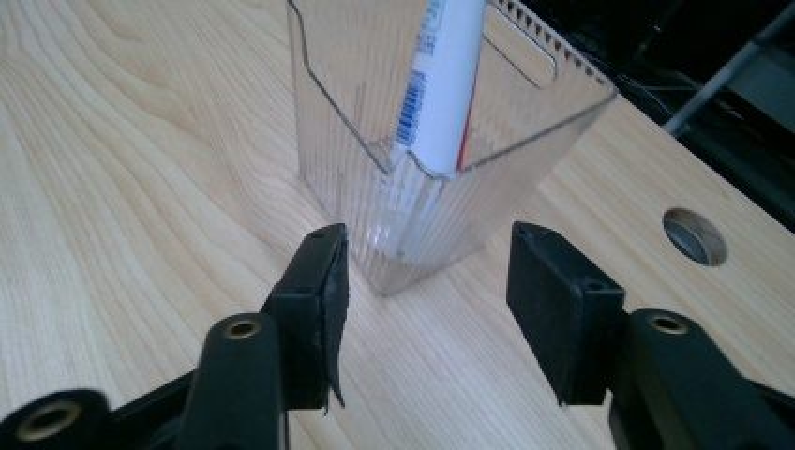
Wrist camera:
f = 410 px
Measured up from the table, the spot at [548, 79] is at 4.0 in.
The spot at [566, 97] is 3.9 in above the table.
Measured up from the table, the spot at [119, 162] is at 0.0 in.
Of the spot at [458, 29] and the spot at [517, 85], the spot at [458, 29] is higher.
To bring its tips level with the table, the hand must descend 4.1 in.
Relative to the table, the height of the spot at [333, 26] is 3.5 in.
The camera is 7.8 in above the table.
